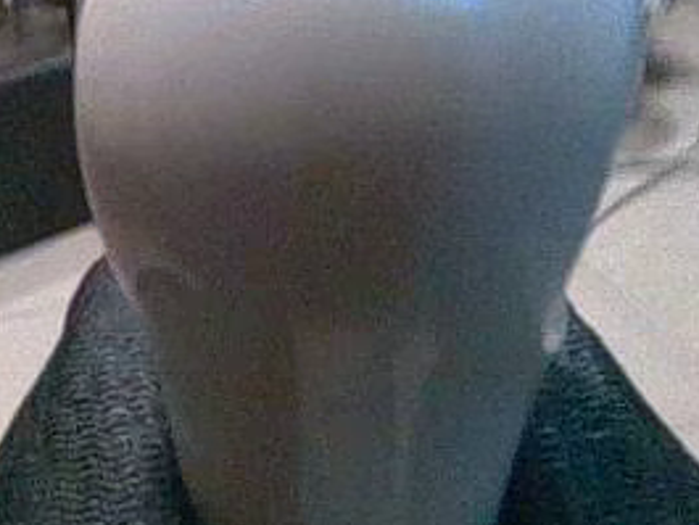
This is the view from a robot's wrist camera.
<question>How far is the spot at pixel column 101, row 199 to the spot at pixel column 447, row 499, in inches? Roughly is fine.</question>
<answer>Estimated: 1 in.</answer>
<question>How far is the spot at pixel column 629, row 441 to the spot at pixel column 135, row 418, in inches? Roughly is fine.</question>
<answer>Estimated: 1 in.</answer>
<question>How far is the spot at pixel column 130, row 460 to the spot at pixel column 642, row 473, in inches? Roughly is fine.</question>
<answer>Estimated: 1 in.</answer>
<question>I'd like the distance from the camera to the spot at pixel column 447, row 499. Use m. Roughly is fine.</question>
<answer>0.06 m.</answer>
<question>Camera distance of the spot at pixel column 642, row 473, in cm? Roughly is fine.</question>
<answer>About 7 cm.</answer>
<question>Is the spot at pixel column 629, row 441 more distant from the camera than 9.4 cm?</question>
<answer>no</answer>
